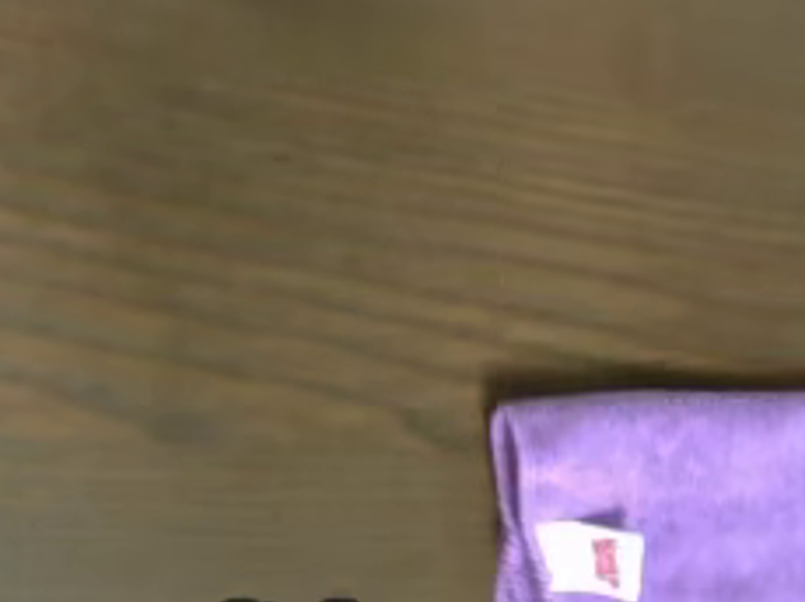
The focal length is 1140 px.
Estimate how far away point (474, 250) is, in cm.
36.9
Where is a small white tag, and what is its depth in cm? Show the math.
Pixel: (596, 554)
Opposite edges: (540, 552), (640, 567)
Size in pixels = sqrt((640 - 540)**2 + (567 - 552)**2) = 101 px
Actual size ~ 3.3 cm
Distance from the camera = focal length * actual size / size in pixels = 1140 * 3.3 / 101 = 37.2 cm
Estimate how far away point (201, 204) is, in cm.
34.4
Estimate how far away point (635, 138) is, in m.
0.395
